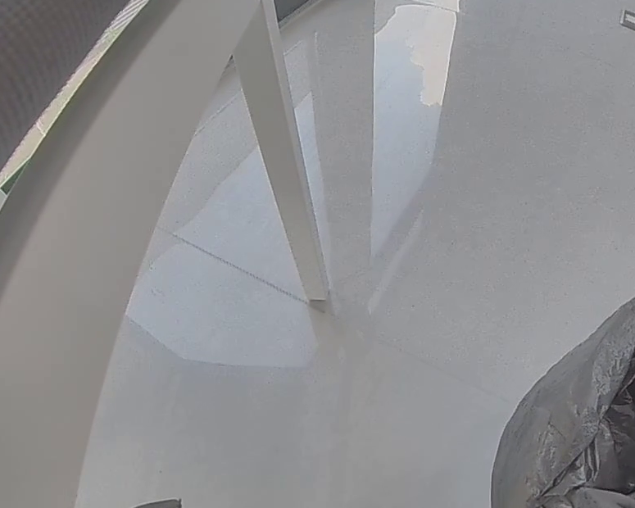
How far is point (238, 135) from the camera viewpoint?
69.4 cm

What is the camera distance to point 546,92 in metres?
0.706

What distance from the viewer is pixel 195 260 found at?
56.6cm

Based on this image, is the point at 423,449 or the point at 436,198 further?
the point at 436,198

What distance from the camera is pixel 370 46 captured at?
2.679ft

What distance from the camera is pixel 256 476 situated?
1.340 feet

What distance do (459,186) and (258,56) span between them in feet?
1.363

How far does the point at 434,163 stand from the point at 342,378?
354 mm

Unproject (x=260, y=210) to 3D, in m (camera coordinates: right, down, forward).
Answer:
(-0.080, -0.061, 0.601)

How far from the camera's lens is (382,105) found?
0.708m

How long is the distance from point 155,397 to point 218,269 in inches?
7.13

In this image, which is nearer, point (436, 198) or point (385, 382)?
point (385, 382)

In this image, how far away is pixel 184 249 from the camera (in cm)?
57.8

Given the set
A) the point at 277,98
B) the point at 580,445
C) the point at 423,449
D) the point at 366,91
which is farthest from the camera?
the point at 366,91

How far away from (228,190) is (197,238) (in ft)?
0.293

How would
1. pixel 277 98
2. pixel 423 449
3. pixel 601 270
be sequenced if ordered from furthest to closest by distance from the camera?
pixel 601 270, pixel 423 449, pixel 277 98

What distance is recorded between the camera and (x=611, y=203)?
555mm

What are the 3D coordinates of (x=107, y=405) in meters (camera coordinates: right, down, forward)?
(-0.255, 0.176, 0.464)

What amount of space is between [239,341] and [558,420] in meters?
0.372

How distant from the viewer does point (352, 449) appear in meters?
0.414

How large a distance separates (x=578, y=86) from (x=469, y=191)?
0.399 metres

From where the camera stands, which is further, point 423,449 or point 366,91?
point 366,91

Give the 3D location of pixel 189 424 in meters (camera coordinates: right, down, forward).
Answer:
(-0.146, 0.187, 0.445)
